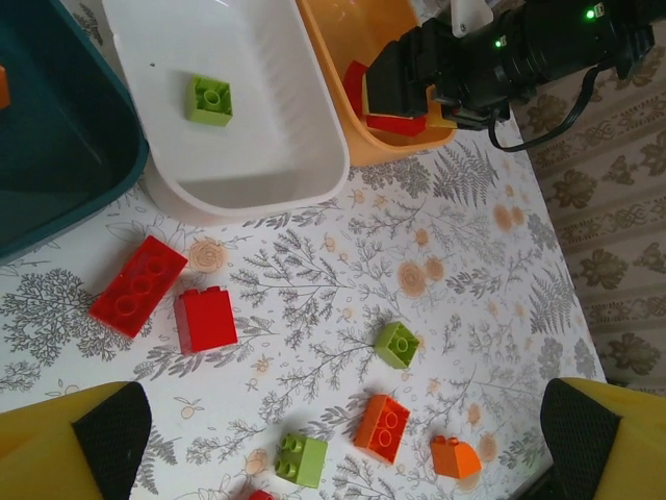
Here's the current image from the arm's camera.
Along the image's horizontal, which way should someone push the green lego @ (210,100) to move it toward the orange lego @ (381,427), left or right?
right
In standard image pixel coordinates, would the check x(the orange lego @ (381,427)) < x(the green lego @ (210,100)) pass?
no
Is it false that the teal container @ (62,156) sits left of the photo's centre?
no
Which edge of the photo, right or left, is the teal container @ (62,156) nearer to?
left
